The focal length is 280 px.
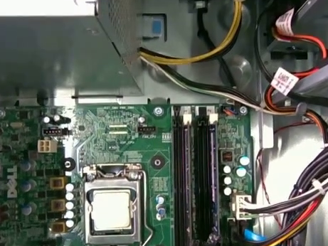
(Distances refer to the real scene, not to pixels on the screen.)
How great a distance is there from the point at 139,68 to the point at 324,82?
0.442 feet

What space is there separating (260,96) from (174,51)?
0.09 meters

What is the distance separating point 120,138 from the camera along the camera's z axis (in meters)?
0.24

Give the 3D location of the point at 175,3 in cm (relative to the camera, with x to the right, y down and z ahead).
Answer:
(1.1, -10.9, 26.3)

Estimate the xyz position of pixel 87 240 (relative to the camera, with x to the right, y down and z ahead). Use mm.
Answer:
(-63, 96, 229)

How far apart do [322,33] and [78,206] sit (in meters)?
0.24

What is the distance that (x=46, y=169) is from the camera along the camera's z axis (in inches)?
9.48

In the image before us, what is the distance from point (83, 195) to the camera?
23.4 centimetres

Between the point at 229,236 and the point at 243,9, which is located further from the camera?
the point at 243,9

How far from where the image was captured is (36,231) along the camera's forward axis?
236 millimetres

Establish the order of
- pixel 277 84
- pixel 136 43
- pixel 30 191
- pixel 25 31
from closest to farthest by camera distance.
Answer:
pixel 25 31 < pixel 277 84 < pixel 136 43 < pixel 30 191

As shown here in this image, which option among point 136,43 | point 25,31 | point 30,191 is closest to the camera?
point 25,31

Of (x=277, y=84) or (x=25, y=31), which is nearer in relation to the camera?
(x=25, y=31)

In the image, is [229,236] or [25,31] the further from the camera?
[229,236]

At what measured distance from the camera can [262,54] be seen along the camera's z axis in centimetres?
24.9

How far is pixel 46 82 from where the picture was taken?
203mm

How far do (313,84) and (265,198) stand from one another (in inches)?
5.00

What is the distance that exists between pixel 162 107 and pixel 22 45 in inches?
5.05

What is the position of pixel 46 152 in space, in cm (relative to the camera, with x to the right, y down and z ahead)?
(-9.7, 2.5, 24.1)

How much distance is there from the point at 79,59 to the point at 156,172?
11.8cm

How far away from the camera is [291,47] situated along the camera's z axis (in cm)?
24.0

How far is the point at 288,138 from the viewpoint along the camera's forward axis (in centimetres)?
25.2

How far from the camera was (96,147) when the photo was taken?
24.2 cm
